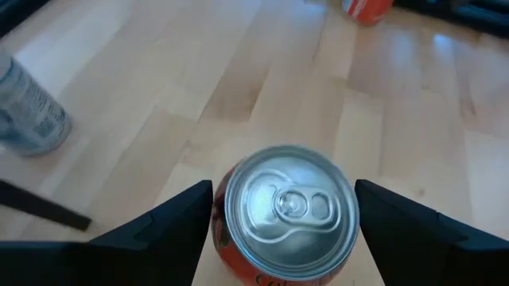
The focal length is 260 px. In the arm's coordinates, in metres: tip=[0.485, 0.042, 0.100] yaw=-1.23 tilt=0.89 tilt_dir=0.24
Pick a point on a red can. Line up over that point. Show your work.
Red can: pixel (288, 208)
Spot straight below the gripper: (280, 190)
Error right in the picture ~ 0.000 m
Error up in the picture ~ -0.011 m
Picture right, in the arm's axes = (cos(yaw), sin(yaw)) = (cos(-1.23), sin(-1.23)) = (0.334, -0.942)
Picture up, in the arm's axes = (-sin(yaw), cos(yaw)) = (0.942, 0.334)
Move = error right * picture right + error up * picture up = 0.000 * (0.334, -0.942) + (-0.011) * (0.942, 0.334) = (-0.010, -0.004) m
Goal = tip + move = (0.485, 0.042) + (-0.010, -0.004) = (0.475, 0.038) m
Length of the move = sqrt((-0.010)**2 + (-0.004)**2) = 0.011 m
Lined up already (within 0.02 m)? 0.011 < 0.02, so yes
